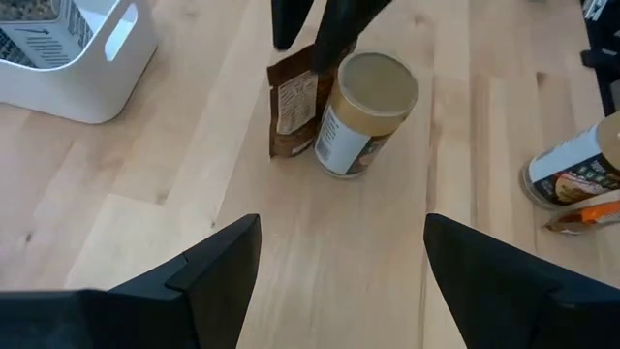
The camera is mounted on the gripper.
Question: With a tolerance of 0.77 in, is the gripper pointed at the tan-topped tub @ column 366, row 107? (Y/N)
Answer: N

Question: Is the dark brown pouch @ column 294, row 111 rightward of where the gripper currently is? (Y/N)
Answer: N

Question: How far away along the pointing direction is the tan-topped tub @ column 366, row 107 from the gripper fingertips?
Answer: 0.112 m

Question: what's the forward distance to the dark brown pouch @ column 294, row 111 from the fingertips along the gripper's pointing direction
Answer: 0.146 m

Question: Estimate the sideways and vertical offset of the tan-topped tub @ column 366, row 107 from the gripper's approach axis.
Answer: 0.025 m right, then 0.028 m up

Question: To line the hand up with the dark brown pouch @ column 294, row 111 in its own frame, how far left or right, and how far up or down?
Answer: 0.025 m left, then 0.021 m up

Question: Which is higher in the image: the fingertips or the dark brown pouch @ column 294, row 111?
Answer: the dark brown pouch @ column 294, row 111

